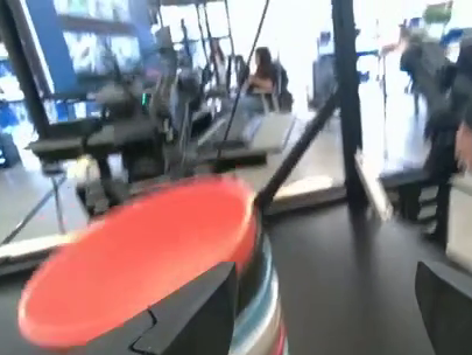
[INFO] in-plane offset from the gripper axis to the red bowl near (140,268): 5 in to the left, 3 in down
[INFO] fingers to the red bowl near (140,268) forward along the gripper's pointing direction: 6 in
